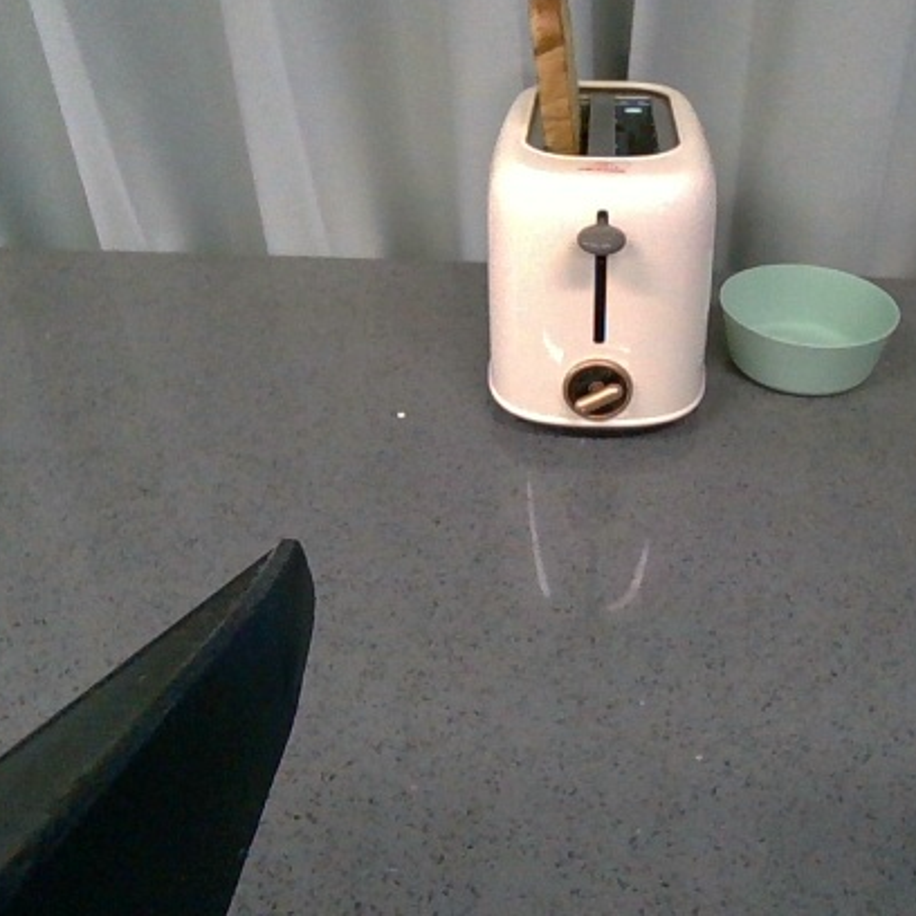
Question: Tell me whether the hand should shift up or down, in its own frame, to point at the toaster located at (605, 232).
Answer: Down

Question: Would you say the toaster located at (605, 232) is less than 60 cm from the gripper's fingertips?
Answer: Yes

